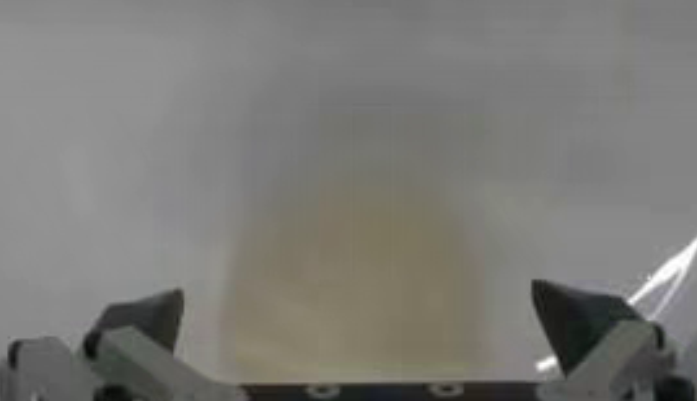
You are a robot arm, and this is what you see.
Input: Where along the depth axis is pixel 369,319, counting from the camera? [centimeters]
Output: 27.2
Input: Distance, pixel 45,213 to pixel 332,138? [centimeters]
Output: 8.6
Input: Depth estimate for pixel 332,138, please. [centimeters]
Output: 25.7
